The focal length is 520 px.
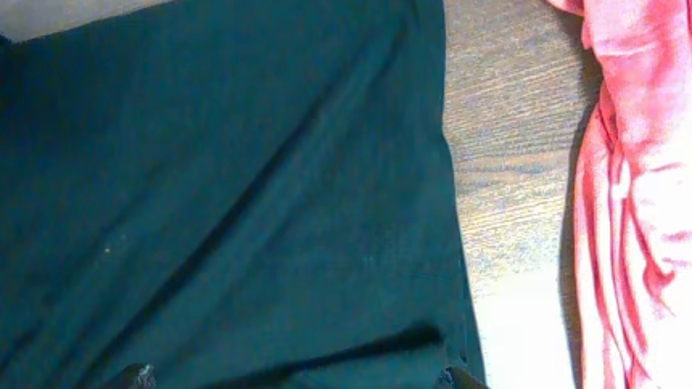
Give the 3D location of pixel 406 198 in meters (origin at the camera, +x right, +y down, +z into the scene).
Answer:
(0.043, 0.003, 0.386)

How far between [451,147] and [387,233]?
0.255ft

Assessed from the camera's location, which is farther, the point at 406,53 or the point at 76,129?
the point at 76,129

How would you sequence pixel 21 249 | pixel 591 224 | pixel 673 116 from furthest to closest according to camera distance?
pixel 21 249 > pixel 591 224 > pixel 673 116

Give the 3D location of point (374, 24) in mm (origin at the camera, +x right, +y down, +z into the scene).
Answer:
(20, -126, 393)

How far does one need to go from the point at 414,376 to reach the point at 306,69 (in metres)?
0.239

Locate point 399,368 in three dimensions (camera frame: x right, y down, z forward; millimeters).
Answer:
(37, 124, 375)

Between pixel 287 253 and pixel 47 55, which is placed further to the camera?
pixel 47 55

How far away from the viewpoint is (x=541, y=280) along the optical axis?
374mm

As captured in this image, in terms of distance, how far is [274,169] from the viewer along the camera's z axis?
39.7 centimetres

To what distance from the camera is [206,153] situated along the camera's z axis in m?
0.407

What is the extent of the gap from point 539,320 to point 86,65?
1.346 feet

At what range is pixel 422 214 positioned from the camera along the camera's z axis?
38.5 cm

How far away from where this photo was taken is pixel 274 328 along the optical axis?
39.2cm

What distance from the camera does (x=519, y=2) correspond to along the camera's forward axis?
383 millimetres

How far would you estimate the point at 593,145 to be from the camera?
0.364 meters

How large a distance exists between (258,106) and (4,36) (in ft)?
0.835

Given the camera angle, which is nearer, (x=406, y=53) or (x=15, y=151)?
(x=406, y=53)

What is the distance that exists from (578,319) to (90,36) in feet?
1.442

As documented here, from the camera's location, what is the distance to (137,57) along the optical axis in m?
0.421

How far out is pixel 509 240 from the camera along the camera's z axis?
37.8 cm

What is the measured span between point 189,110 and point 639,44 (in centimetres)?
31.6

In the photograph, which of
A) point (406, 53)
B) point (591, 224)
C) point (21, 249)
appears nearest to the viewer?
point (591, 224)
